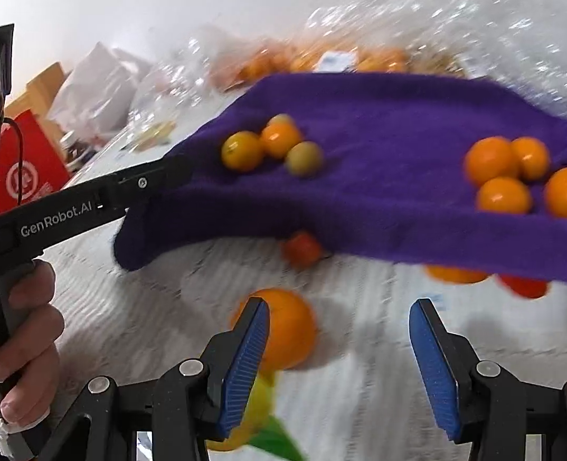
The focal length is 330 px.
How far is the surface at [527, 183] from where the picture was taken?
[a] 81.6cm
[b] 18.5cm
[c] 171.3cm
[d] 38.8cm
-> b
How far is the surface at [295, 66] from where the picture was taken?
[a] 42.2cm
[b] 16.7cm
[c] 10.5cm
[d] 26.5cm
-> a
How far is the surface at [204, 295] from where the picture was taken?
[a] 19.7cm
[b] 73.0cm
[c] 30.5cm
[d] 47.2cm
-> a
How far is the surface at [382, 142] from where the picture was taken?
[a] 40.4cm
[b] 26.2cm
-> b
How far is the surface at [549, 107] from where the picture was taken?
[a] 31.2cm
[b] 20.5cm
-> b
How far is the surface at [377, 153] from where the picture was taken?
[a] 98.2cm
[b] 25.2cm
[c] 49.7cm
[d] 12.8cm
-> b
